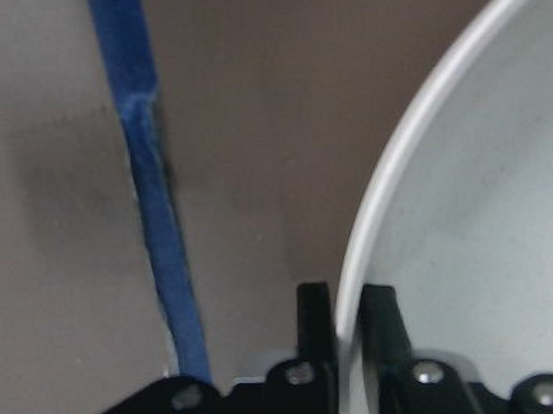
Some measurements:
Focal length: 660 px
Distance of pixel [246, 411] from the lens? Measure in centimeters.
10.5 centimetres or so.

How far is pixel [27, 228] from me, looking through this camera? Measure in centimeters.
14.9 centimetres from the camera.

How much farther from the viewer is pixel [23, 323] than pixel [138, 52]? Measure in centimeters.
Just about 2.7 centimetres.

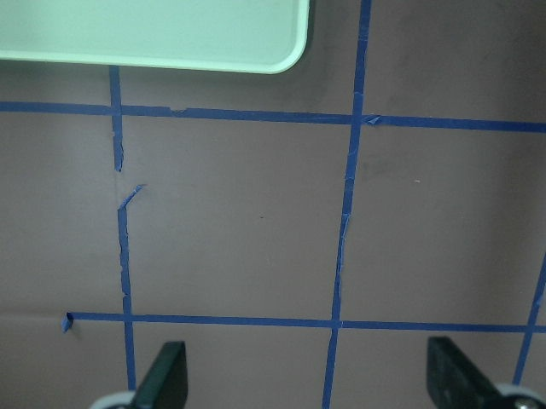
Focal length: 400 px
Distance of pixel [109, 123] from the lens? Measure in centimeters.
40.4 centimetres or so.

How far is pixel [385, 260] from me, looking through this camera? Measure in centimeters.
45.4 centimetres from the camera.

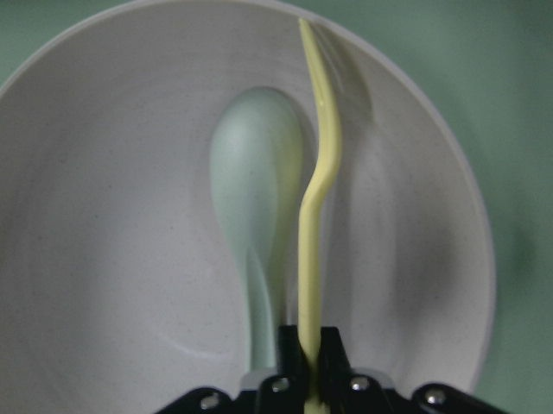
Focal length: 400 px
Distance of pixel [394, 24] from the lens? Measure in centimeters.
15.1 centimetres or so.

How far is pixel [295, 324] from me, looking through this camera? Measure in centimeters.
16.0 centimetres from the camera.

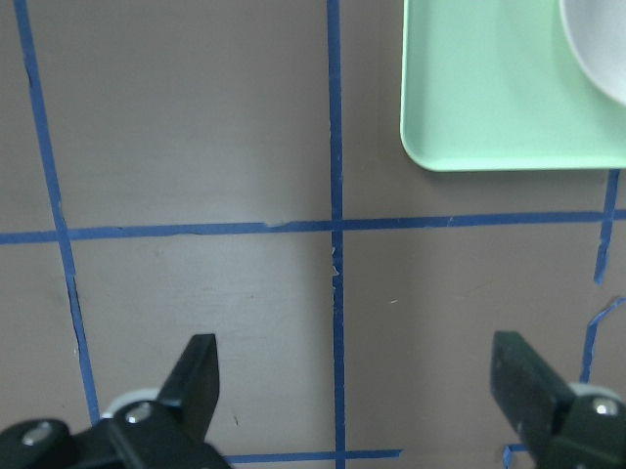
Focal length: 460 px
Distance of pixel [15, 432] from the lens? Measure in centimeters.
9.2 centimetres or so.

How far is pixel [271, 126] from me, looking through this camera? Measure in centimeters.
37.9 centimetres from the camera.

